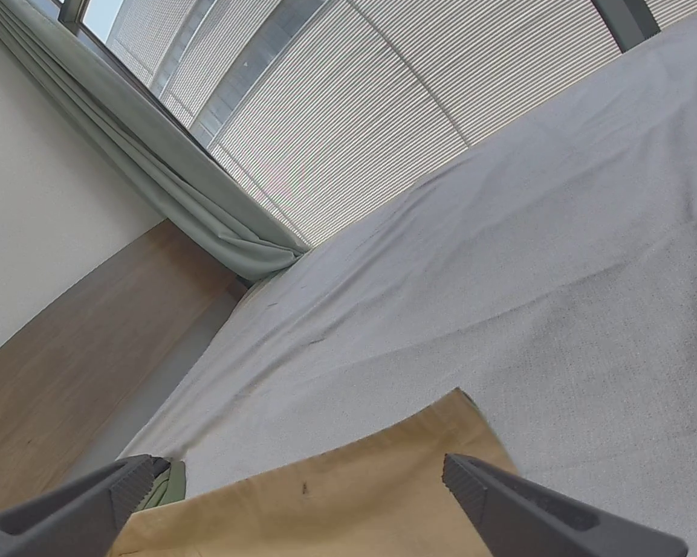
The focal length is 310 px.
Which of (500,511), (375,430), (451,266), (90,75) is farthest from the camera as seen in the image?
(90,75)

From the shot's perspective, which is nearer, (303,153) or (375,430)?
(375,430)

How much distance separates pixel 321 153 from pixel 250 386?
848 mm

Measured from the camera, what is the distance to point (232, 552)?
0.189 metres

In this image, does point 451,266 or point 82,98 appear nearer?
point 451,266

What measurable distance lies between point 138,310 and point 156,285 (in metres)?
0.121

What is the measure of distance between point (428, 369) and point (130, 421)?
35.84 inches

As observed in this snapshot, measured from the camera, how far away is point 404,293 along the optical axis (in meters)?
0.418

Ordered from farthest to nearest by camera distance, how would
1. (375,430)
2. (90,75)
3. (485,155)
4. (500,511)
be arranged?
1. (90,75)
2. (485,155)
3. (375,430)
4. (500,511)

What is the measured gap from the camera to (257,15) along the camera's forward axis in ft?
2.696

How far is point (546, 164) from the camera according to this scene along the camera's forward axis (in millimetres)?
430

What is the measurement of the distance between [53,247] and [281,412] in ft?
3.380

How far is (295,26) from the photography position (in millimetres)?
828

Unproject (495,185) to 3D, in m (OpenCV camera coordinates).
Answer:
(0.245, -0.153, 0.497)

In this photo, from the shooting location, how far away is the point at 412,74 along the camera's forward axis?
2.790ft

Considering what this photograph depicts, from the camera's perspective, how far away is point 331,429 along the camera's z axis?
0.941 ft

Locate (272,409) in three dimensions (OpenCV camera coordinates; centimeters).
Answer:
(-9.8, 17.5, 38.4)

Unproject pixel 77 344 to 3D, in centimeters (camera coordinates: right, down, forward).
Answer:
(-81.1, 19.1, 70.9)

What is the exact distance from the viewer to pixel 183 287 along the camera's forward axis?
105.8cm

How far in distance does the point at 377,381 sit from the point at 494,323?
0.408 feet

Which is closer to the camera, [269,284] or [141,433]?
[141,433]

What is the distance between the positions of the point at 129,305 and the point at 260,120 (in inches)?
31.27

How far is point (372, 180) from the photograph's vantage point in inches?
42.77
